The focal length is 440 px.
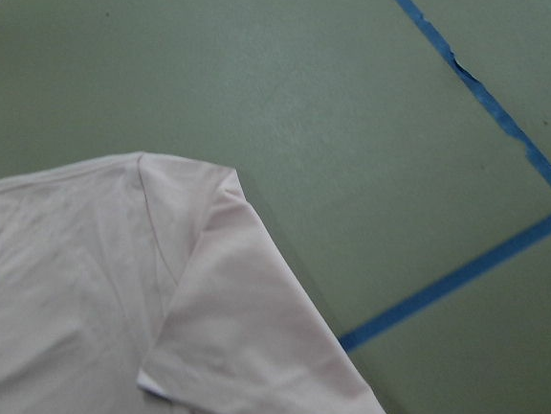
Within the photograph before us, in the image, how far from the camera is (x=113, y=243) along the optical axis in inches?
11.84

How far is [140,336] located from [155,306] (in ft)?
0.067

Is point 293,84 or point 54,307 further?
point 293,84

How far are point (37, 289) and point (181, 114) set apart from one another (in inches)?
6.15

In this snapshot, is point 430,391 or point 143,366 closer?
point 430,391

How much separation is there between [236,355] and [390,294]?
100mm

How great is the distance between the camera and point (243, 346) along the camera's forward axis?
26.6 centimetres

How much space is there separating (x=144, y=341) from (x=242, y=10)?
265mm

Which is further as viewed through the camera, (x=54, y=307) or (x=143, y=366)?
(x=54, y=307)

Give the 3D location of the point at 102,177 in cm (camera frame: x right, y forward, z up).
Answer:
(-12.4, 32.0, 2.1)

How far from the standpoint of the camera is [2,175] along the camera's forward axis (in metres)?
0.330

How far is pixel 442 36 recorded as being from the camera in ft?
1.081

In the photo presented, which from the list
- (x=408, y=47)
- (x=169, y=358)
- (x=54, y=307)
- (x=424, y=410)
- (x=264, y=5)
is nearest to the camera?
(x=424, y=410)

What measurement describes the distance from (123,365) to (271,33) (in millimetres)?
263

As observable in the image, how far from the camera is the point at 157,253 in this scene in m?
0.294

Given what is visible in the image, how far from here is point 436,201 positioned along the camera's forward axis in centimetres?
28.5

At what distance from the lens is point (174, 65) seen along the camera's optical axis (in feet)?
1.148

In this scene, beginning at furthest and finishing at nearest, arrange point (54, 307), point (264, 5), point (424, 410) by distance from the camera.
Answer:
point (264, 5) → point (54, 307) → point (424, 410)

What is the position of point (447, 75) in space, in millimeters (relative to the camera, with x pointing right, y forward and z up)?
(124, 318, 95)

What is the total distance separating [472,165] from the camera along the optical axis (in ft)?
0.956

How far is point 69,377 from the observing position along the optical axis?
27.3 cm

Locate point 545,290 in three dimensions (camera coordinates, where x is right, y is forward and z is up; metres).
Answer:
(0.160, 0.258, -0.049)

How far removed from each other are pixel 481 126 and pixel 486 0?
111 millimetres
